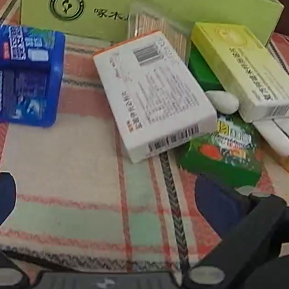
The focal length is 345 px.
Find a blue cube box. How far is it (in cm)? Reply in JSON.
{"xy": [20, 76], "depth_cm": 21.4}
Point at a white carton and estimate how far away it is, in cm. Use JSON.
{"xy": [153, 95], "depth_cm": 24.2}
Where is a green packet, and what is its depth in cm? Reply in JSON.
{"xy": [223, 150], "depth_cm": 23.4}
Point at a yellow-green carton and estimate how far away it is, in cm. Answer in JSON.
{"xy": [248, 70], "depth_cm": 28.0}
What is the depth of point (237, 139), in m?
0.248
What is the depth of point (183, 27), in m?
0.344
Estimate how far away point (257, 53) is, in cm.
30.3
